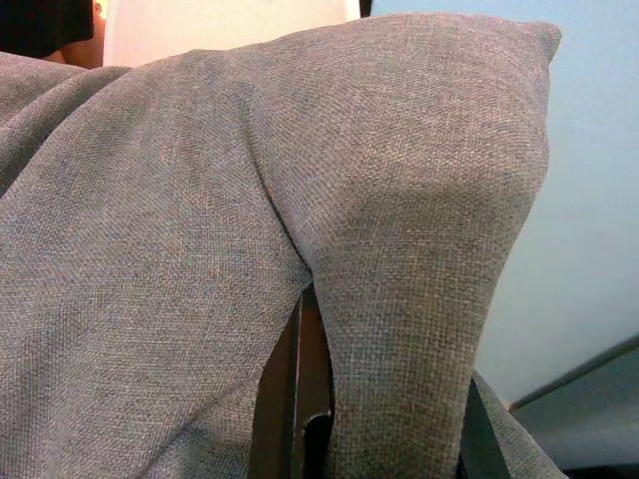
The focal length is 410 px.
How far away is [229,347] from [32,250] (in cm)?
5.8

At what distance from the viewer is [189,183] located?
0.360ft

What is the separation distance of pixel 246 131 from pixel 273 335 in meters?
0.055

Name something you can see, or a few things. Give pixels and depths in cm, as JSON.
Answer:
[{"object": "pillow", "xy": [180, 231], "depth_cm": 10.3}]

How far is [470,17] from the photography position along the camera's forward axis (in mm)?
106

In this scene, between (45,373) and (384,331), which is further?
(45,373)

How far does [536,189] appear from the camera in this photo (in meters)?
0.079

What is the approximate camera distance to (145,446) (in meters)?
0.085

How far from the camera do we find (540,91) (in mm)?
98

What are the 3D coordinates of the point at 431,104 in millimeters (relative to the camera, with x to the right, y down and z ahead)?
(23, -27, 84)

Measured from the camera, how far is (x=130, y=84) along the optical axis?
5.26 inches

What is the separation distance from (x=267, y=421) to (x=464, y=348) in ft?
0.112

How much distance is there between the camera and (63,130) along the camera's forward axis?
0.118 m

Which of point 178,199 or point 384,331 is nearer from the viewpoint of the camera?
point 384,331

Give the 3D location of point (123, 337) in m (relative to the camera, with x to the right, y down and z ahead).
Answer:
(-0.046, 0.024, 0.094)

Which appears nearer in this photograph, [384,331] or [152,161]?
[384,331]

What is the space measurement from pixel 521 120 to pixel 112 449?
0.361 feet

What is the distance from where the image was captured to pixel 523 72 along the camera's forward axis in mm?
96
